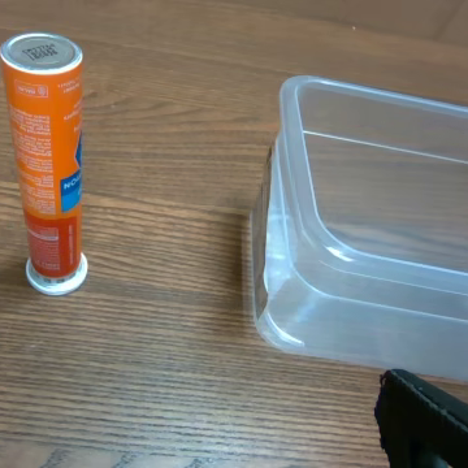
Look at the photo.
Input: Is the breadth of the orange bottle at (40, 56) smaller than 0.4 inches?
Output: Nope.
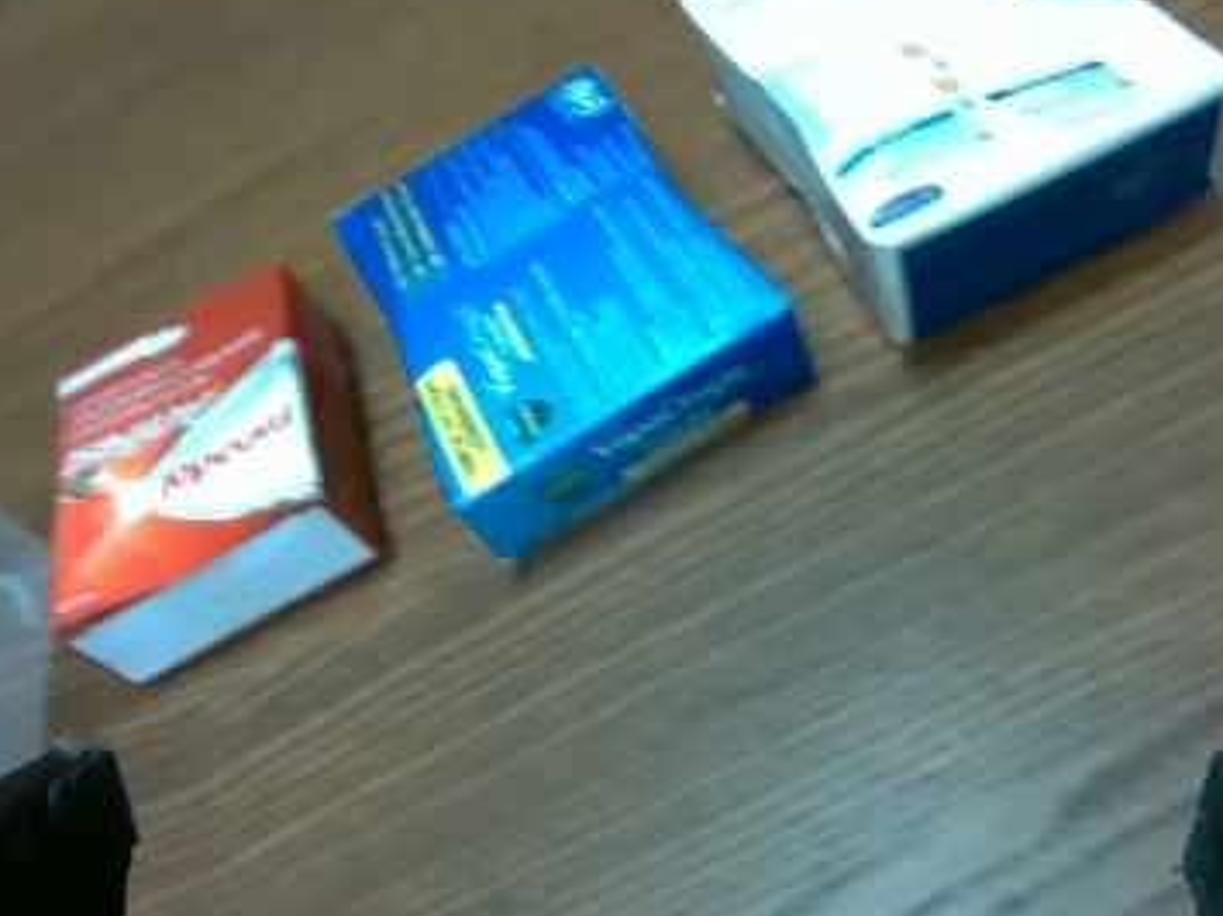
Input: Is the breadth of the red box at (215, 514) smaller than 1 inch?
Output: Nope.
